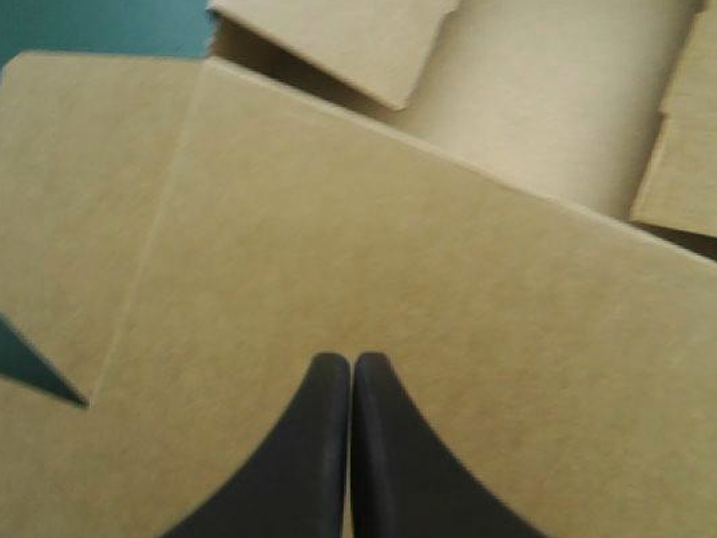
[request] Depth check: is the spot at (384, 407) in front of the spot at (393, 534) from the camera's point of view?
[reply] no
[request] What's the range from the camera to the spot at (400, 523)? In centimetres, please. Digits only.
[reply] 7.1
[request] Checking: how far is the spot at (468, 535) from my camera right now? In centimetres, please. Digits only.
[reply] 6.9
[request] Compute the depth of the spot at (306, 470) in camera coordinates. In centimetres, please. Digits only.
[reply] 8.2
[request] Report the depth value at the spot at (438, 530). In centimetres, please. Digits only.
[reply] 7.0
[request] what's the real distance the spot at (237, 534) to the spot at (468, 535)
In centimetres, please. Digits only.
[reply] 2.3
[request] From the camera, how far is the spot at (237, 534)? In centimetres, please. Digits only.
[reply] 6.8
